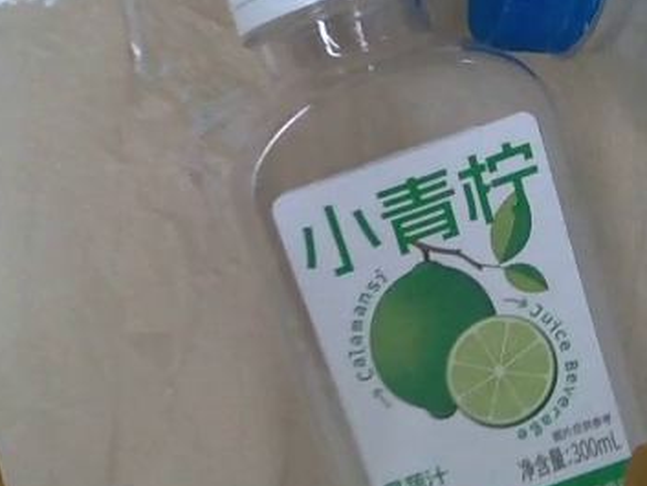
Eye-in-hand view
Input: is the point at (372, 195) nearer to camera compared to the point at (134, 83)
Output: Yep.
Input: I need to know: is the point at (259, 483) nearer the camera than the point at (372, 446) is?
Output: Nope.
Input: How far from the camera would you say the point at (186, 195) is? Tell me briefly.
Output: In camera coordinates, the point at (186, 195) has a depth of 17.3 centimeters.
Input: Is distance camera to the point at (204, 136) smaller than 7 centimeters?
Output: Nope.
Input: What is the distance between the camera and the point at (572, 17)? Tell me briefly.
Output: The estimated depth of the point at (572, 17) from the camera is 13.5 centimeters.
